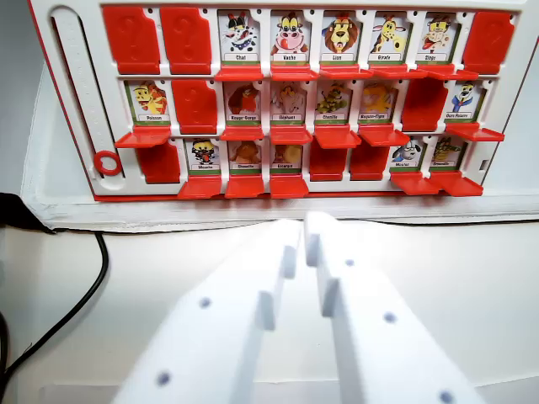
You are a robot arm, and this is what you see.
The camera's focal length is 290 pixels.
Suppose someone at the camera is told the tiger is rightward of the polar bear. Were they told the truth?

no

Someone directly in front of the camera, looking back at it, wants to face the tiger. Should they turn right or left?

left

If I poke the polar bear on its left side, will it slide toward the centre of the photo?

no

